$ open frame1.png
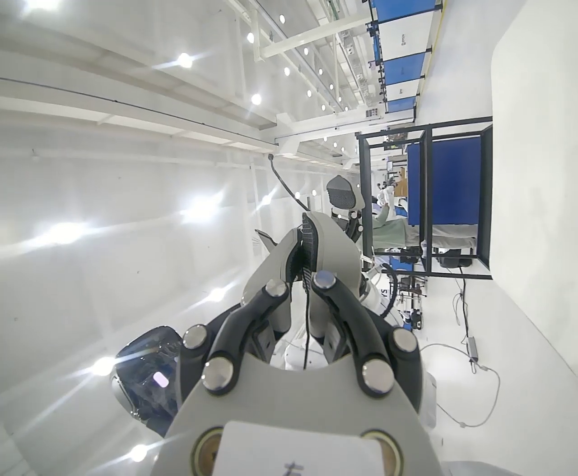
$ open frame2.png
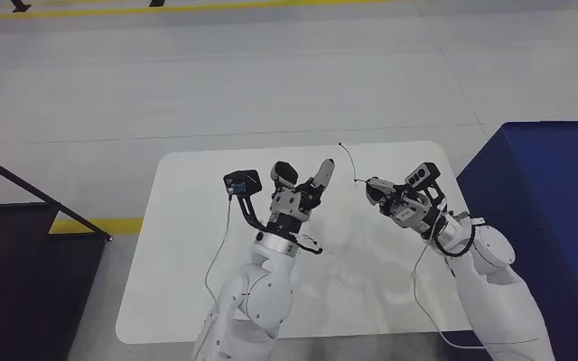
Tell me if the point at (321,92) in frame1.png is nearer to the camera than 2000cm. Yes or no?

yes

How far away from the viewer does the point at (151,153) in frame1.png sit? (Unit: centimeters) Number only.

316

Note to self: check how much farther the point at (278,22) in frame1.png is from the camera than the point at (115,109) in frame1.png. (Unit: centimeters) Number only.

166

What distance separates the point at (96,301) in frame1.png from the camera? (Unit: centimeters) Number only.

263

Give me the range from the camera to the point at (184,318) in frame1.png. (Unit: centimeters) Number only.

353

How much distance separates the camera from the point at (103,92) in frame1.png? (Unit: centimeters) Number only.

254

